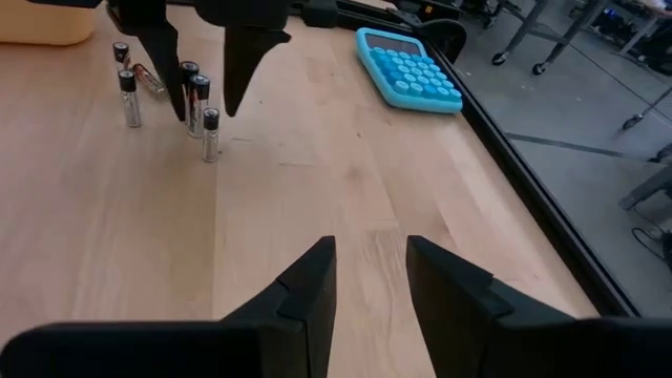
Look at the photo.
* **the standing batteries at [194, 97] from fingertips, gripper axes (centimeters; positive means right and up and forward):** (-11.4, 3.3, 15.8)
